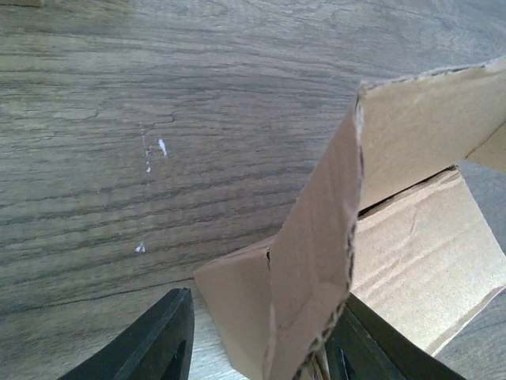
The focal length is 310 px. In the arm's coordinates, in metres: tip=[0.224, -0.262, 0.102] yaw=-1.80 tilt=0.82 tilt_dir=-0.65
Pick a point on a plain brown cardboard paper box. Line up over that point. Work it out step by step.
Plain brown cardboard paper box: at (431, 261)
Going straight down, the gripper lands at: (192, 298)
Gap right in the image: about 0.070 m
Gap up in the image: about 0.014 m
Image right, in the arm's axes = (cos(yaw), sin(yaw)) = (cos(-1.80), sin(-1.80)) = (-0.227, -0.974)
Image up, in the arm's axes = (-sin(yaw), cos(yaw)) = (0.974, -0.227)
Move = gap right * image right + gap up * image up = 0.070 * (-0.227, -0.974) + 0.014 * (0.974, -0.227) = (-0.002, -0.071) m
New position = tip + move = (0.224, -0.262) + (-0.002, -0.071) = (0.222, -0.333) m
Length of the move = sqrt((-0.002)^2 + (-0.071)^2) = 0.071 m
Lined up already (within 0.02 m)? 0.071 >= 0.02, so no
